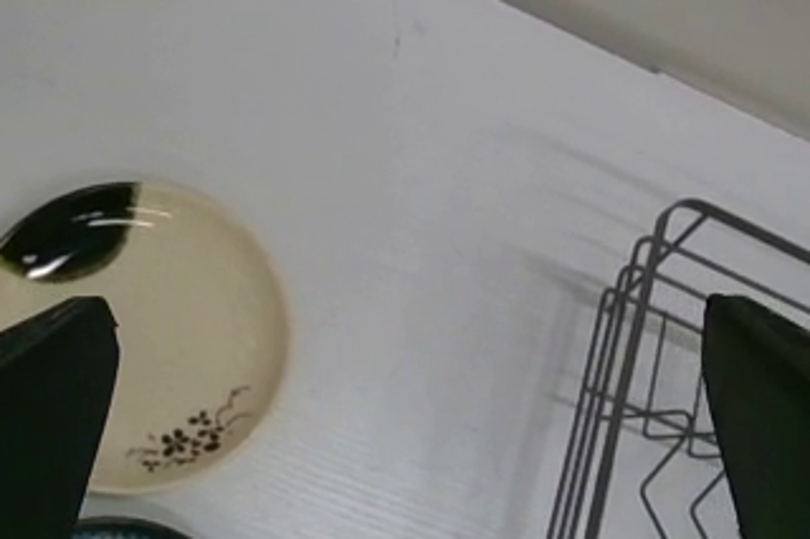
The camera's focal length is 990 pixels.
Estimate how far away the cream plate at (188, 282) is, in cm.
47.7
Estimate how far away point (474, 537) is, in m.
0.512
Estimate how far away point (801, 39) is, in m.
0.625
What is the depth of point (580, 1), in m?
0.642
